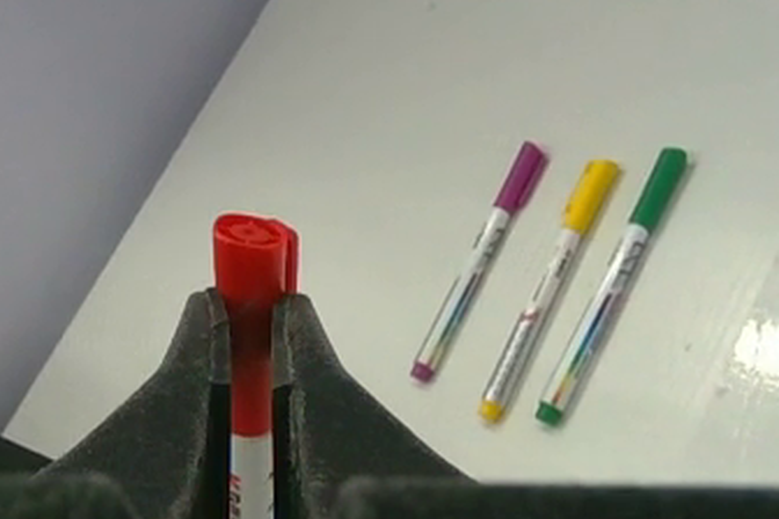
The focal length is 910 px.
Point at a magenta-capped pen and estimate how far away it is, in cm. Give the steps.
Position in the image: (481, 258)
Opposite edges: (421, 380), (538, 146)
Size in pixels = √((538 - 421)² + (380 - 146)²) = 262 px
Physical size ≈ 14.0 cm
Distance from the camera = focal length · physical size / size in pixels = 910 · 14.0 / 262 = 48.6 cm
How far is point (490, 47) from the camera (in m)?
0.57
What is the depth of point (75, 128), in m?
0.80
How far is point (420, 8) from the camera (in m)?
0.65
